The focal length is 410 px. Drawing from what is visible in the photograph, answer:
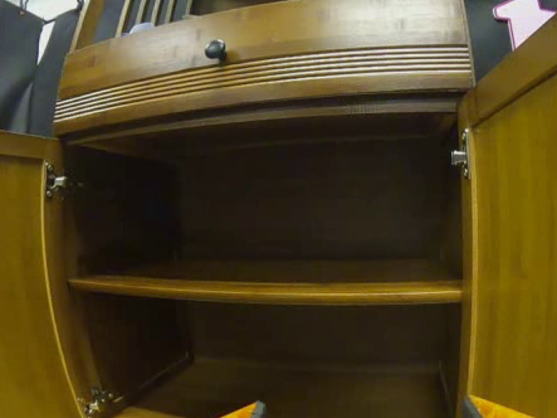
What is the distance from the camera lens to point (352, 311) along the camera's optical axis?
815 mm

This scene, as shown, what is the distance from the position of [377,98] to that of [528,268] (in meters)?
0.27

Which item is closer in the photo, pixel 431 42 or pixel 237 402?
pixel 431 42

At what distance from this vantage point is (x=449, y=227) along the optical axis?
57.1 centimetres

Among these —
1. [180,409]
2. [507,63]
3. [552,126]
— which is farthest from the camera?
[180,409]

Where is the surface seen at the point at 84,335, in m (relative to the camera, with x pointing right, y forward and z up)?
(-0.326, 0.577, -0.226)

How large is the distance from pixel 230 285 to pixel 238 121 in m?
0.23

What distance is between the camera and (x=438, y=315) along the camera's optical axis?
75.8 cm

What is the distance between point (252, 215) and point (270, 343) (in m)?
0.33

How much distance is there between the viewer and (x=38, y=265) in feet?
1.67

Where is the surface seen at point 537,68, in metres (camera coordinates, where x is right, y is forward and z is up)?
(0.154, 0.195, 0.101)

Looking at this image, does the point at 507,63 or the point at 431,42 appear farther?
the point at 431,42

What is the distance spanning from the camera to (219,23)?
477 mm

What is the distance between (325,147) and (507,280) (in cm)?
59.0

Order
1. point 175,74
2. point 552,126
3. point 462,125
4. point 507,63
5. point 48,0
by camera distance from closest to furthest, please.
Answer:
point 552,126 < point 507,63 < point 462,125 < point 175,74 < point 48,0

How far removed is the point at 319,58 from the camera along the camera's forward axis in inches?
16.94

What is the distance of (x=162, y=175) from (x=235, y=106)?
44.6 centimetres

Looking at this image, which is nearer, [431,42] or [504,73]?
[504,73]

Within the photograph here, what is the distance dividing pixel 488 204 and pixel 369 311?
542mm

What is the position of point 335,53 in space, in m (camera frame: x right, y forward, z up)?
(0.058, 0.425, 0.201)

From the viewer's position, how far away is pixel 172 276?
0.58m

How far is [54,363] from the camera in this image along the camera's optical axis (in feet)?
1.64

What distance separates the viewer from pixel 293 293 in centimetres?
44.9
